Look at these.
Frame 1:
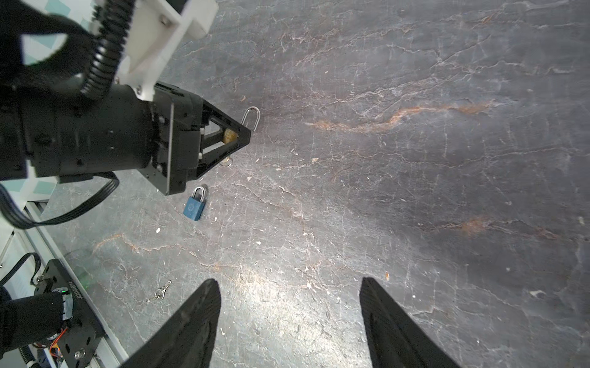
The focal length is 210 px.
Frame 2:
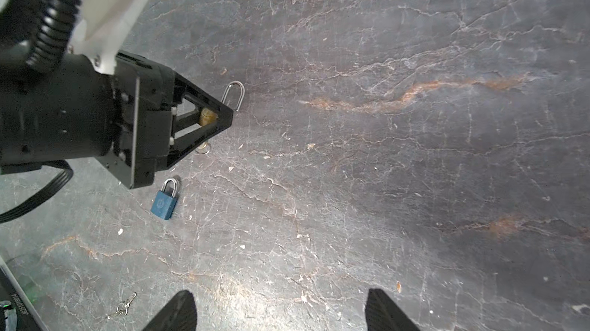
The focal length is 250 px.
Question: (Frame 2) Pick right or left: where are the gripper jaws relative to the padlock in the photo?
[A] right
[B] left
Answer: A

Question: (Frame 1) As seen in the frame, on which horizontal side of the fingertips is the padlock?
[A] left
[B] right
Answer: A

